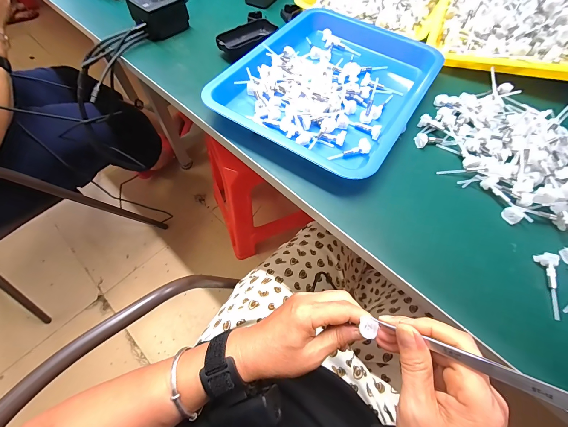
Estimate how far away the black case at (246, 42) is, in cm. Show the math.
Endpoints: (224, 54), (269, 21)
True span ~ 9.9 cm
Span in the image = sqrt((269 - 224)**2 + (54 - 21)**2) = 56 px
Focal length ~ 260 px
Distance = focal length * true span / span in the image = 260 * 9.9 / 56 = 46.0 cm
